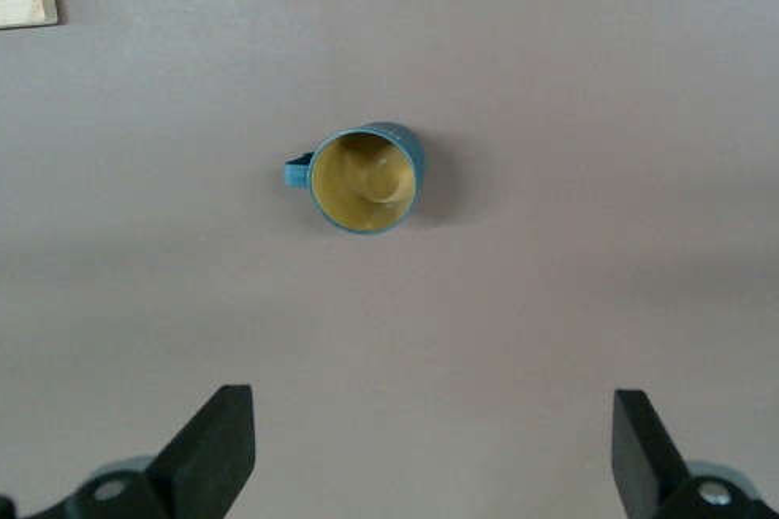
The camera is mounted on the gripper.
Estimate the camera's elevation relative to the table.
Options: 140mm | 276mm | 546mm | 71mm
546mm
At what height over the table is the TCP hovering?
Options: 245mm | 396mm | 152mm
396mm
